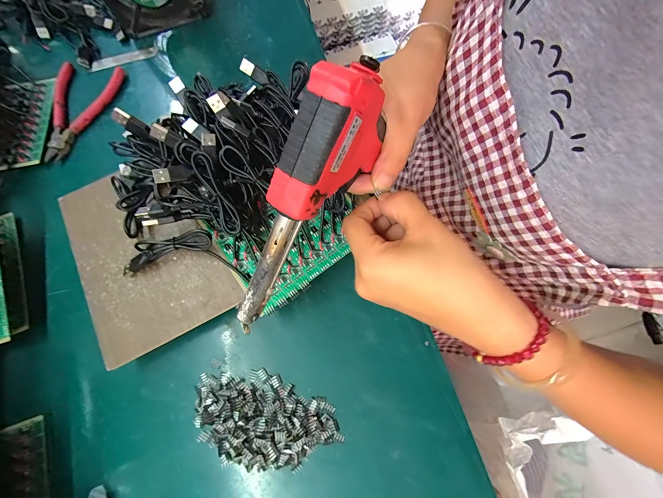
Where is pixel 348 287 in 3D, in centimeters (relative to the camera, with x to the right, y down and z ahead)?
(1.8, 4.1, 30.8)

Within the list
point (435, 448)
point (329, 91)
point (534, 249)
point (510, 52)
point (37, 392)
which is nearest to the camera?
point (329, 91)

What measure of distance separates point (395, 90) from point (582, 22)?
0.099m

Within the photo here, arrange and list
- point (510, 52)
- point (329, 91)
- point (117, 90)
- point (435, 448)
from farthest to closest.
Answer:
point (117, 90) → point (435, 448) → point (510, 52) → point (329, 91)

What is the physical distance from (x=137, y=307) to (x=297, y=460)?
210 mm

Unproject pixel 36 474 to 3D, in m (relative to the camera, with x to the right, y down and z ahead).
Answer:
(-0.280, 0.214, 0.273)

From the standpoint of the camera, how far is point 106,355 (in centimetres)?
26.9

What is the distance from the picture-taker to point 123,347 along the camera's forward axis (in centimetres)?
27.1

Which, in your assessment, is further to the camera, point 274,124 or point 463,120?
point 274,124

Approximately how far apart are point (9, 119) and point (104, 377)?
0.355 metres

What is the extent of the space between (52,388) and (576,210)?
47.2cm

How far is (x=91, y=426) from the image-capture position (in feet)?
0.923

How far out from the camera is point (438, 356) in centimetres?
28.3

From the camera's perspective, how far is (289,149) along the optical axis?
15.6 cm

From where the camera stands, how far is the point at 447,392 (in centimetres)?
27.3

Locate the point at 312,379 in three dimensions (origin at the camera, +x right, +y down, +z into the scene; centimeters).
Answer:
(-1.9, 13.0, 28.7)

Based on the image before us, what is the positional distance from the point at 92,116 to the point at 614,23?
51.2 centimetres

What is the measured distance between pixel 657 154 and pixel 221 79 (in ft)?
1.454

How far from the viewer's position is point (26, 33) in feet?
1.391

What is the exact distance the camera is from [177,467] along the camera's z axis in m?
0.271

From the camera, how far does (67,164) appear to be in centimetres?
36.2

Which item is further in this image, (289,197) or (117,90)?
(117,90)

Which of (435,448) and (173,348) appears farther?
(173,348)
